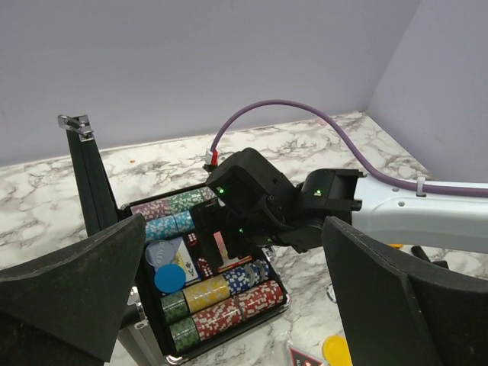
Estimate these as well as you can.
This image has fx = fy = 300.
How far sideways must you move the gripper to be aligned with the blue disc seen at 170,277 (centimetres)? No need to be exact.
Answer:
left by 12
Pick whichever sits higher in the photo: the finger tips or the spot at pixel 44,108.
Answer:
the spot at pixel 44,108
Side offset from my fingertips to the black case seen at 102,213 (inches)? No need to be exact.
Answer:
left by 6
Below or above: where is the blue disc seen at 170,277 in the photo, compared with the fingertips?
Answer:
below
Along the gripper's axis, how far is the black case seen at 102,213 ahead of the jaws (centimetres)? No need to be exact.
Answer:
9
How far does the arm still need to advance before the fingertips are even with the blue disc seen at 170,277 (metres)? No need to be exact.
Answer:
0.12
